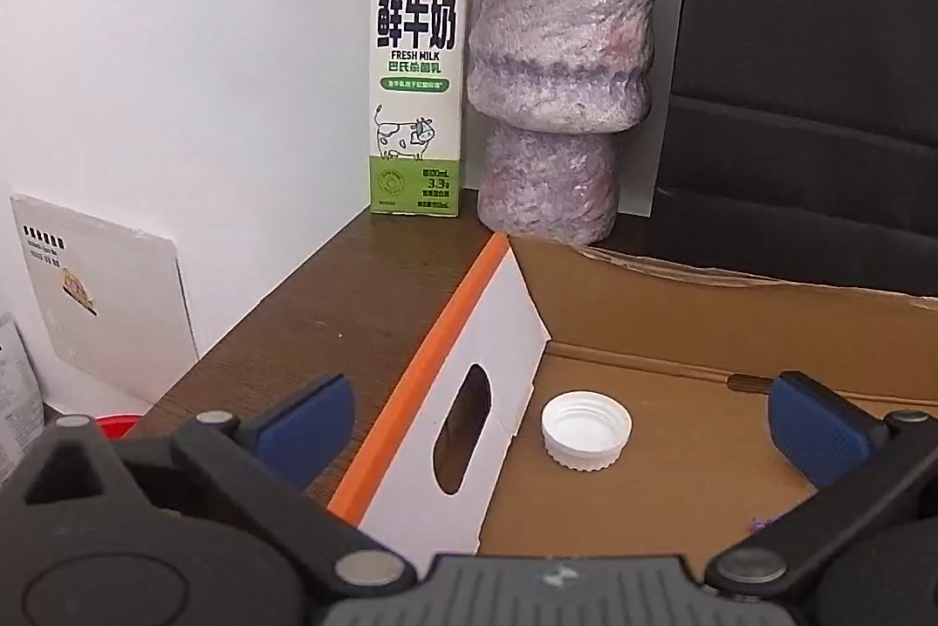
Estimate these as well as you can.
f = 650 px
the upturned white cap_width	1.6 in
deeper object, the upturned white cap vs the milk carton	The milk carton
viewer distance to the cardboard box	12.9 in
